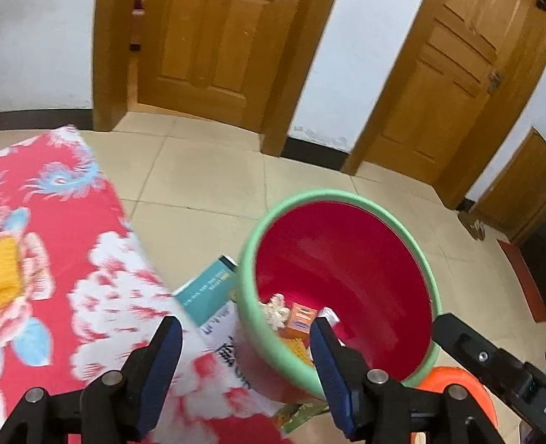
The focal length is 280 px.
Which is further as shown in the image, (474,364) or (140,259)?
(140,259)

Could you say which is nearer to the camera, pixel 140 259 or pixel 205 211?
pixel 140 259

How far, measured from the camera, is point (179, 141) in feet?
4.25

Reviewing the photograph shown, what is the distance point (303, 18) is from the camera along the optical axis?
3.198 ft

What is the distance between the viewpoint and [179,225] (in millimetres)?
944

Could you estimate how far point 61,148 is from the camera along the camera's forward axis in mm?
270

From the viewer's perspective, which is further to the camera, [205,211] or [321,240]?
[205,211]

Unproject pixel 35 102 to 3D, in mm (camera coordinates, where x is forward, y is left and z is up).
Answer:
(1010, 1226, 687)

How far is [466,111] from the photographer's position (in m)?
1.42

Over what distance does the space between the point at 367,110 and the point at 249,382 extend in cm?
128.0

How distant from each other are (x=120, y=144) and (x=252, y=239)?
3.934 feet

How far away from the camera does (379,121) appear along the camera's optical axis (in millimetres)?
1297

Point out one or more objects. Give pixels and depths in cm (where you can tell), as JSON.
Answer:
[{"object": "orange perforated stool", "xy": [478, 389]}, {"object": "teal book", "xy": [206, 291], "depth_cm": 49.7}, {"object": "wooden doors", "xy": [215, 32], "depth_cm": 118.8}, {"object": "red floral cloth", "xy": [21, 360], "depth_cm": 11.5}]

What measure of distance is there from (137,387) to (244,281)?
0.18 meters

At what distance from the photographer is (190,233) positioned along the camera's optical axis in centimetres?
93.4

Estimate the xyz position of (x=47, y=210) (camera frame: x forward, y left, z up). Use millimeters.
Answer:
(204, 209, 16)

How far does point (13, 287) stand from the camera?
0.462 ft

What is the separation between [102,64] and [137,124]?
412mm
